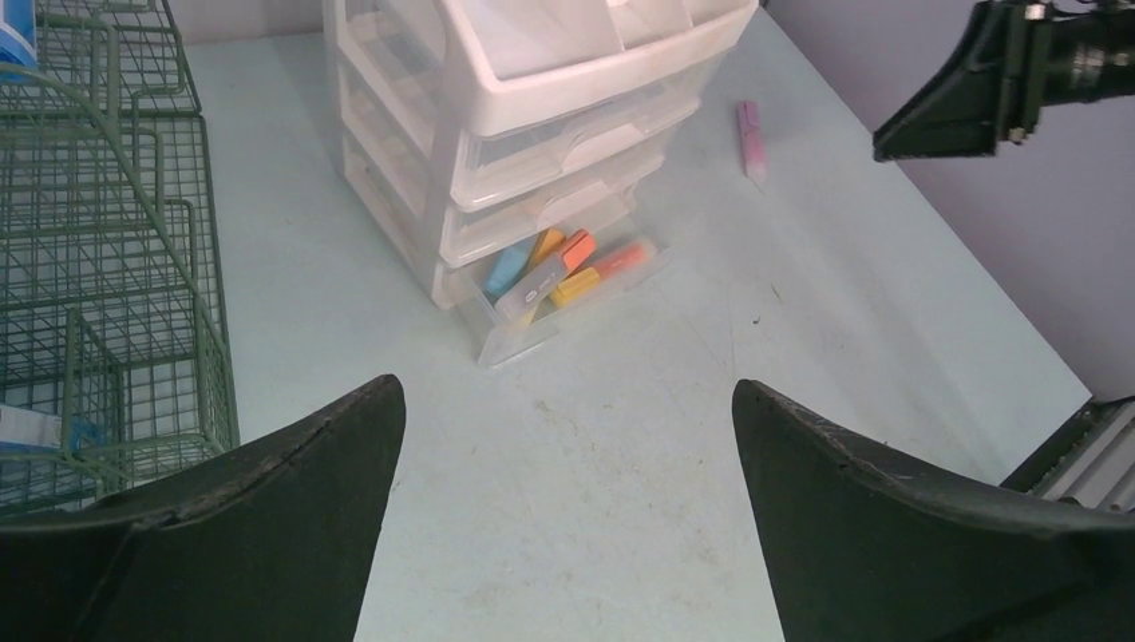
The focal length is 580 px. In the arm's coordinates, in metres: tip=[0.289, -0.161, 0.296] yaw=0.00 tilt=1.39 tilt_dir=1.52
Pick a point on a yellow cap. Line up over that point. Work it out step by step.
Yellow cap: at (581, 281)
Spot straight below the gripper: (450, 546)
Offset right in the image: about 0.086 m
Offset up in the image: about 0.213 m
Image right, in the arm's axes = (cos(yaw), sin(yaw)) = (cos(0.00), sin(0.00)) = (1.000, 0.000)
Image up, in the arm's axes = (-sin(yaw), cos(yaw)) = (0.000, 1.000)
Move = offset right * image right + offset up * image up = 0.086 * (1.000, 0.000) + 0.213 * (0.000, 1.000) = (0.086, 0.213) m
New position = tip + move = (0.289, -0.161) + (0.086, 0.213) = (0.375, 0.052) m
Distance to move = sqrt(0.086^2 + 0.213^2) = 0.230 m
Lined up before the move (within 0.02 m)? 0.230 >= 0.02, so no
